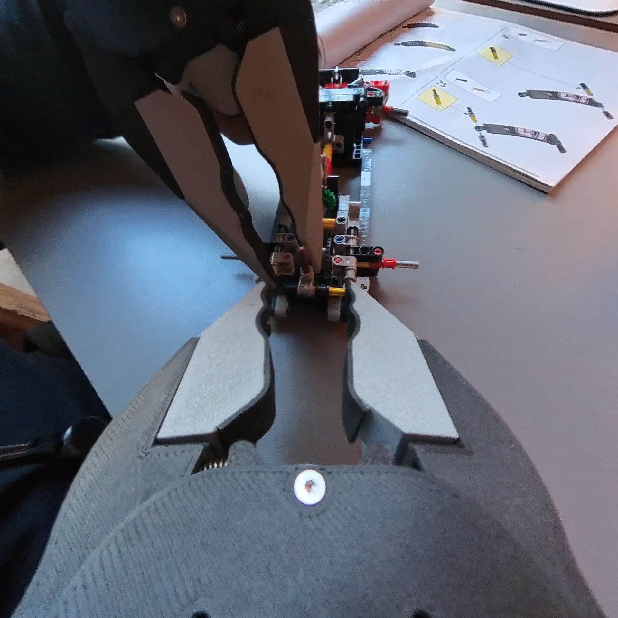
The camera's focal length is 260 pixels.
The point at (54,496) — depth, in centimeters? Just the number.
16.4
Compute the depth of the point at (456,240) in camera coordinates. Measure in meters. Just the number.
0.190
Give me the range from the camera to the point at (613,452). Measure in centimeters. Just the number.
13.1
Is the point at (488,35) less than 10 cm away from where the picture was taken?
No
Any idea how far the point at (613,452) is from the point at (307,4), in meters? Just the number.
0.243
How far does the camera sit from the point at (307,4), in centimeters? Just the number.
9.6
